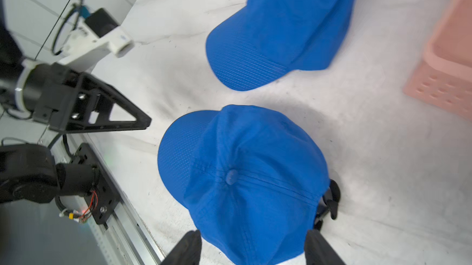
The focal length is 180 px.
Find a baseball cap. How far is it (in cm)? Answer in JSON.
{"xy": [285, 33], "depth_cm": 25.1}
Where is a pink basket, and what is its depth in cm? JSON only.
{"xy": [466, 76], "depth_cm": 15.4}
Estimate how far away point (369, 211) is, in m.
0.22
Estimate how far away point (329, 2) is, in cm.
22.0
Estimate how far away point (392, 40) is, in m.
0.25
